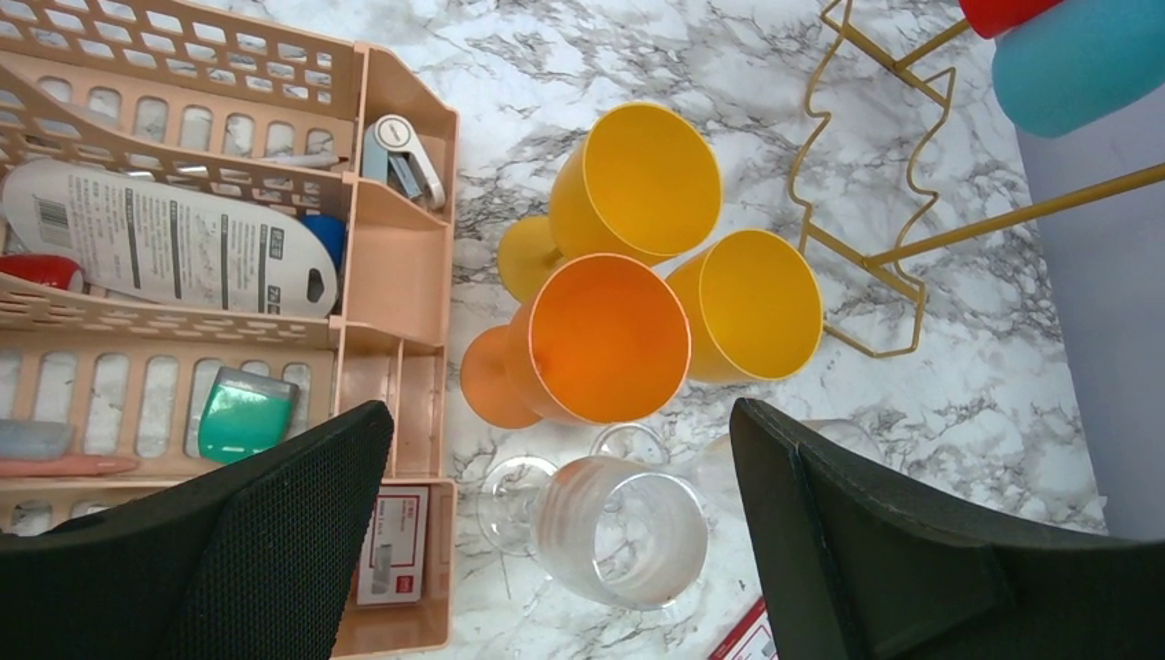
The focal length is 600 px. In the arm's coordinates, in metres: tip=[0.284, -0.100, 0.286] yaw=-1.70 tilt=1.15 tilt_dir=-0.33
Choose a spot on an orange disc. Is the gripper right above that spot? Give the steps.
Orange disc: at (491, 395)
Spot straight below the gripper: (408, 454)
Offset right in the picture: about 0.054 m
Offset up in the picture: about 0.042 m
Picture right, in the arm's axes = (cos(yaw), sin(yaw)) = (cos(-1.70), sin(-1.70)) = (-0.129, -0.992)
Picture up, in the arm's axes = (-sin(yaw), cos(yaw)) = (0.992, -0.129)
Move = offset right * picture right + offset up * picture up = 0.054 * (-0.129, -0.992) + 0.042 * (0.992, -0.129) = (0.035, -0.059) m
Goal = tip + move = (0.284, -0.100) + (0.035, -0.059) = (0.319, -0.159) m
Distance to move = sqrt(0.035^2 + (-0.059)^2) = 0.069 m
Lined up (within 0.02 m)? 0.069 >= 0.02, so no
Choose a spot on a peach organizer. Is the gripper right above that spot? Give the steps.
Peach organizer: at (168, 61)
Spot straight below the gripper: (408, 454)
Offset right in the picture: about -0.157 m
Offset up in the picture: about 0.226 m
Picture right, in the arm's axes = (cos(yaw), sin(yaw)) = (cos(-1.70), sin(-1.70)) = (-0.129, -0.992)
Picture up, in the arm's axes = (-sin(yaw), cos(yaw)) = (0.992, -0.129)
Move = offset right * picture right + offset up * picture up = -0.157 * (-0.129, -0.992) + 0.226 * (0.992, -0.129) = (0.244, 0.127) m
Goal = tip + move = (0.284, -0.100) + (0.244, 0.127) = (0.528, 0.027) m
Distance to move = sqrt(0.244^2 + 0.127^2) = 0.275 m
Lined up (within 0.02 m)? 0.275 >= 0.02, so no
